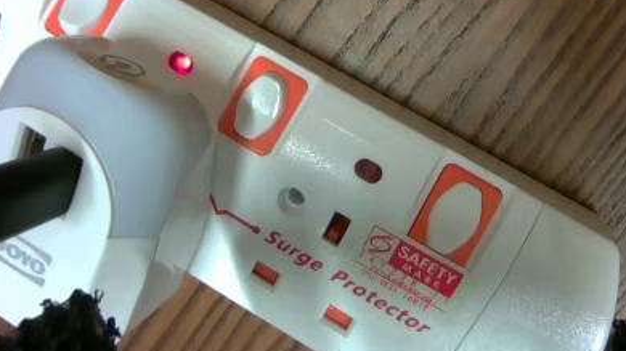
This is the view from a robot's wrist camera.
### Determine, in the wrist camera frame, whether the TCP must shift up or down to point straight at the small red light located at x=180, y=63.
(1) up
(2) down
1

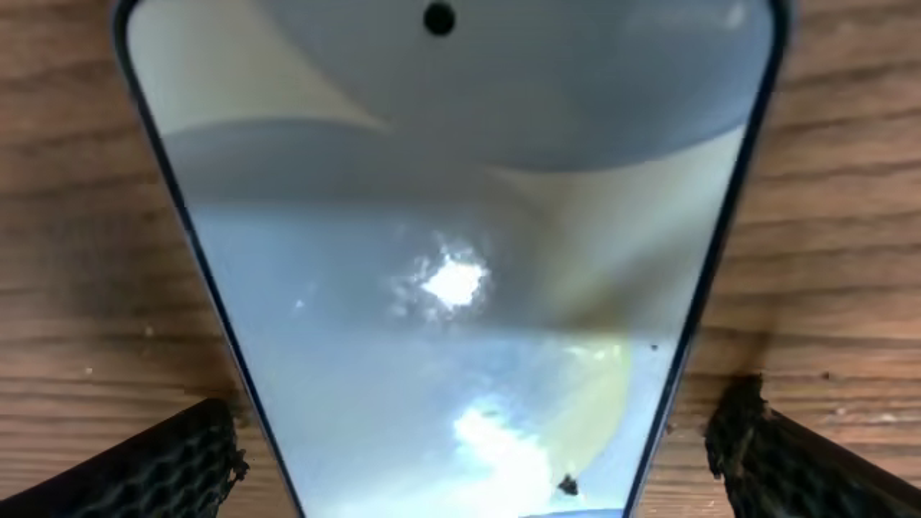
### Determine, in the wrist camera frame, whether the TCP must shift up or down to point straight at the phone.
(1) up
(2) down
1

